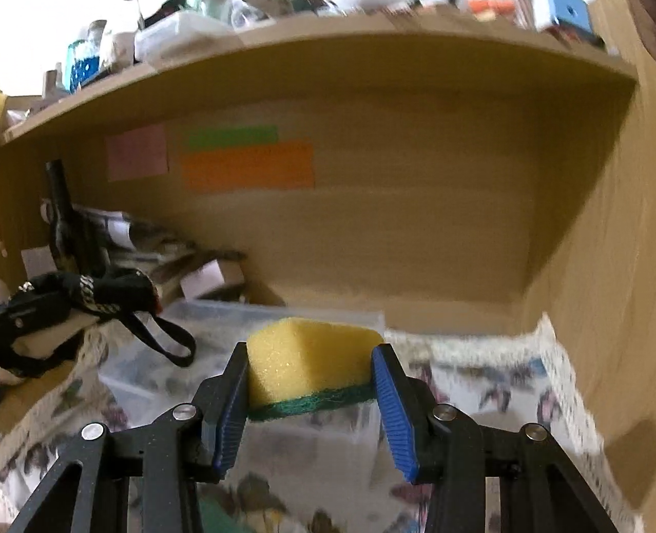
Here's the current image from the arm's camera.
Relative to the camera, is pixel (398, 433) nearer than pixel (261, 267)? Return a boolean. true
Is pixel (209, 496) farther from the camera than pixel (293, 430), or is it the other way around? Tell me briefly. That would be pixel (293, 430).
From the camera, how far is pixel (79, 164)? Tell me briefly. Depth: 45.7 centimetres.
